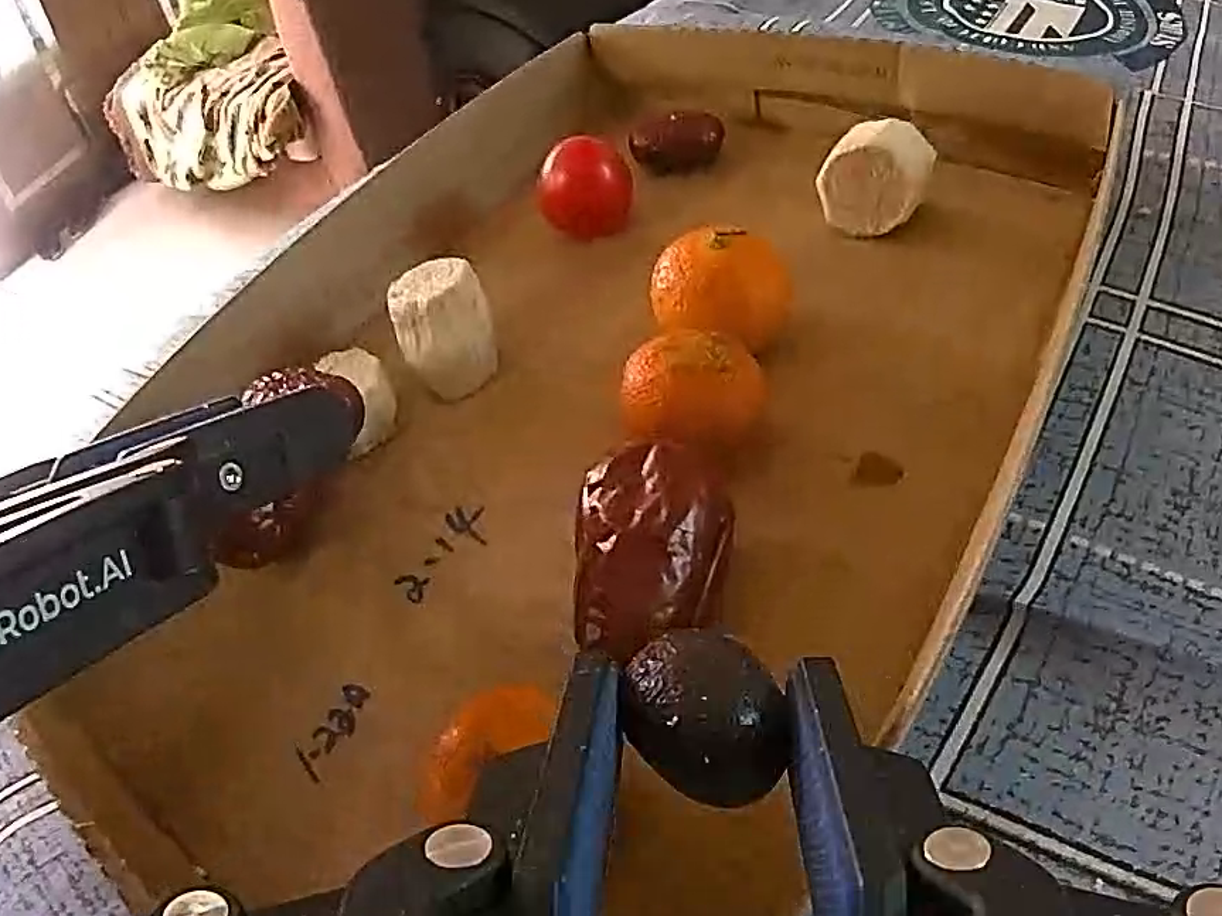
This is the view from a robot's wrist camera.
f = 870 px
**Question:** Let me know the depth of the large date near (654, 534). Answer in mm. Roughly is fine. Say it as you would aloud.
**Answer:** one hundred sixty millimetres

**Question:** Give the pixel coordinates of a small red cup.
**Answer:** not in frame

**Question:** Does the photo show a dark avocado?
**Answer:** yes

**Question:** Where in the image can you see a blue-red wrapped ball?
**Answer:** can't see any blue-red wrapped ball

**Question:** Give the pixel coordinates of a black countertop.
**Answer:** no black countertop visible

